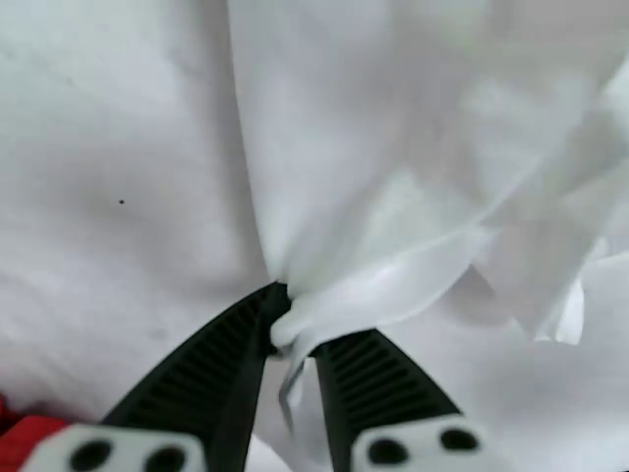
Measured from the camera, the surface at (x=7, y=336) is 17.2 centimetres away.
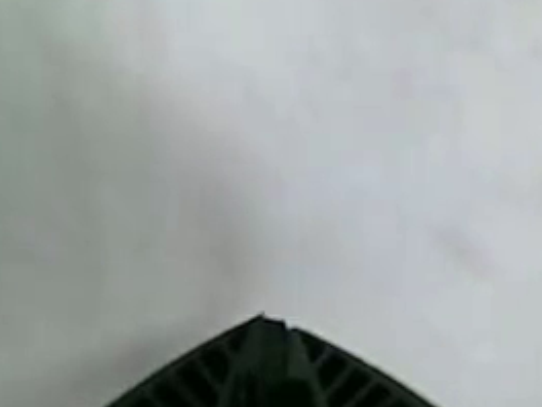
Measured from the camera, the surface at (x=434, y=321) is 13.6 centimetres away.
